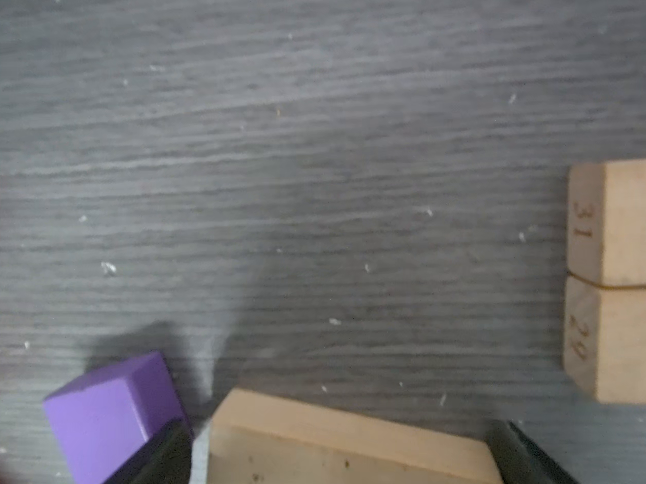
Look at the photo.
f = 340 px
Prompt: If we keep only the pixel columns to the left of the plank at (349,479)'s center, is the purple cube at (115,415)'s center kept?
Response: yes

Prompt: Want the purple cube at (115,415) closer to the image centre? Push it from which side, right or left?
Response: left

